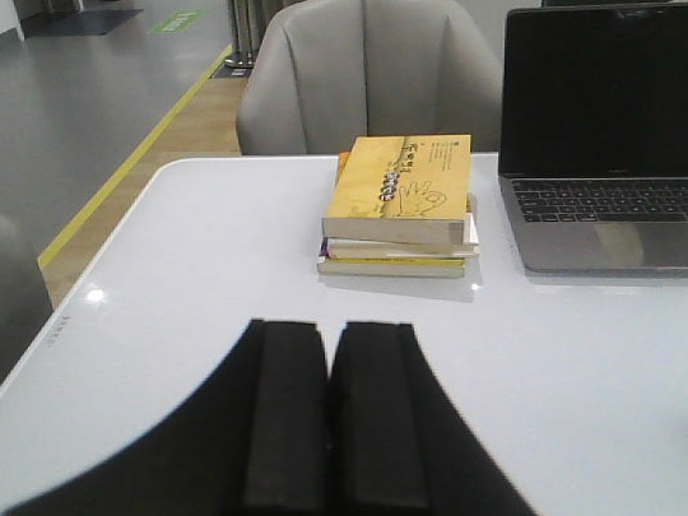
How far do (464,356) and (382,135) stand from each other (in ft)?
2.328

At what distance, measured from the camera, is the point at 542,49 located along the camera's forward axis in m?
0.740

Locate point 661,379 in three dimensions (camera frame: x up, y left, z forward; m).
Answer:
(-0.098, -0.258, 0.523)

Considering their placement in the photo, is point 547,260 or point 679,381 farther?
point 547,260

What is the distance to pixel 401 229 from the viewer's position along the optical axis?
2.071ft

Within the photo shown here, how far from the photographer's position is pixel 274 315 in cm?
61.1

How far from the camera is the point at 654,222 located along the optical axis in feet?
2.308

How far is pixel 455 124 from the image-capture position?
3.637ft

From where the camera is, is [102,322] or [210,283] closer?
[102,322]

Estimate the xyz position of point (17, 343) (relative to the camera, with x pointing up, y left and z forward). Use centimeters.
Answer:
(-10.4, 40.1, 77.1)

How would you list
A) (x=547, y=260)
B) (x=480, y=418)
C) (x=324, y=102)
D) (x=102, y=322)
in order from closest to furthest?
(x=480, y=418) → (x=102, y=322) → (x=547, y=260) → (x=324, y=102)

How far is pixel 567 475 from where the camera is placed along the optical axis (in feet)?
1.484

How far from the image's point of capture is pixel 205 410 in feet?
0.282

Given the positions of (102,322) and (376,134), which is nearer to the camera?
(102,322)

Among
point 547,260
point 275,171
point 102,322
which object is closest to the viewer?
point 102,322

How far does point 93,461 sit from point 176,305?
18.6 cm

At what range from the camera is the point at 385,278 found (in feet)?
2.145

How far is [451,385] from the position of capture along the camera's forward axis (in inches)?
20.74

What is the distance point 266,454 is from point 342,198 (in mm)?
597

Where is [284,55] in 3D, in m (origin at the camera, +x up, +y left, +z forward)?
(0.356, 0.104, 1.081)

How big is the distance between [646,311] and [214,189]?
536 mm

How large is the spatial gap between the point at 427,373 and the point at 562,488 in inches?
15.62

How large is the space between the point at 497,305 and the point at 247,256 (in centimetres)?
27.5
